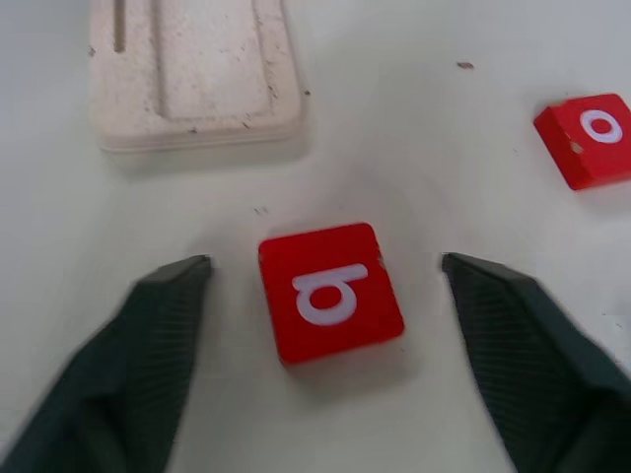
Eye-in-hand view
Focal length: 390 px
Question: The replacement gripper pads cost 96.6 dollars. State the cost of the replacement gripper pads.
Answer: 96.6 dollars

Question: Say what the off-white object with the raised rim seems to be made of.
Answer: Probably plastic

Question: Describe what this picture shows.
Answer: Two red blocks with white markings sit on a pale, speckled surface near part of an off-white, tray-like object, with dark gripper fingers in the foreground.

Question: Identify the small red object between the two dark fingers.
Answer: It is a small block with a white ring and bar marked on top.

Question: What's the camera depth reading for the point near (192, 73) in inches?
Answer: about 4.6 inches

